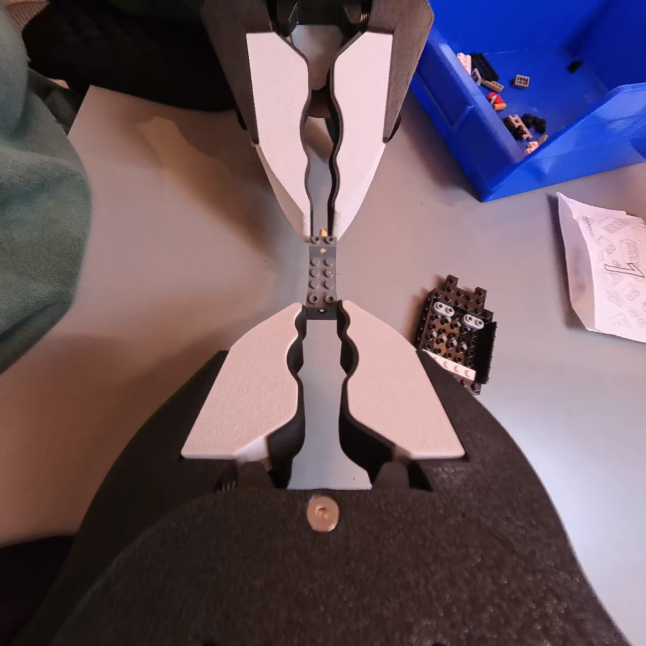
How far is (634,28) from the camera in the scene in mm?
300

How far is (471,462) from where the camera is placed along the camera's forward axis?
2.43 inches

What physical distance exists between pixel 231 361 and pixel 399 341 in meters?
0.060

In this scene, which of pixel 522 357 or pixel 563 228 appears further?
pixel 563 228

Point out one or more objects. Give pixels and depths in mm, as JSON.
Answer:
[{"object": "blue bin", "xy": [524, 87], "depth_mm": 302}, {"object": "black studded brick assembly", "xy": [454, 335], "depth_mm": 198}, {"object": "instruction sheet", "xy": [608, 265], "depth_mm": 238}, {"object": "plate", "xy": [322, 276], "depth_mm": 147}, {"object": "tan pin", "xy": [323, 231], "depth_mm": 157}]

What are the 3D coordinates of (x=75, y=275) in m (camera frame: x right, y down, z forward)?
(-0.152, -0.029, 0.166)

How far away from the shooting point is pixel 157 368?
0.534ft

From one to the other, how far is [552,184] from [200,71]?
1.085 feet

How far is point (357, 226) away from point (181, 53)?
0.651 feet

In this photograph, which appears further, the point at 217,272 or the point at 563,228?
the point at 563,228

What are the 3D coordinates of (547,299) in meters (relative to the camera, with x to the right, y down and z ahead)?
(0.186, -0.019, 0.224)

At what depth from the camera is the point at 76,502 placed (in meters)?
0.138

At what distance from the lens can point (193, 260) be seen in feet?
0.615

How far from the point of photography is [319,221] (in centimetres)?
21.3

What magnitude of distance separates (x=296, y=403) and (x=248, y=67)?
0.483 feet

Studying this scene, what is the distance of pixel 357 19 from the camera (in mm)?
118

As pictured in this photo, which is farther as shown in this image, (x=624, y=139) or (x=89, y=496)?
(x=624, y=139)

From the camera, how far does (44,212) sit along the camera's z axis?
6.09 inches
